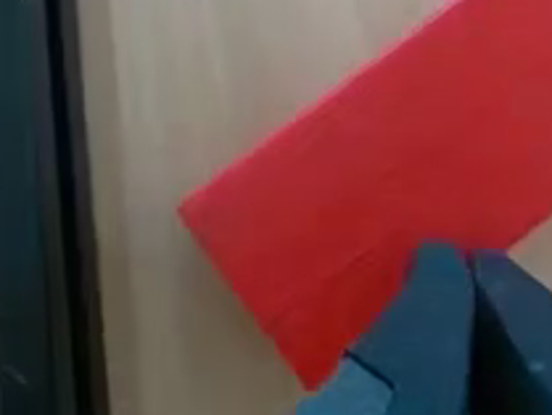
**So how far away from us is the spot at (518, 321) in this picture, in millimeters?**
approx. 81 mm

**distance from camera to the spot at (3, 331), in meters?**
approx. 0.11 m

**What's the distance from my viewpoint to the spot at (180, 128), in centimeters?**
approx. 11 cm

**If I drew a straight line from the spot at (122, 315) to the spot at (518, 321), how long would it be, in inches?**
approx. 2 in

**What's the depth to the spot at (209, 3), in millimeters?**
approx. 114 mm

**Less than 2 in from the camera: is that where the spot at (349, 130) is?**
no

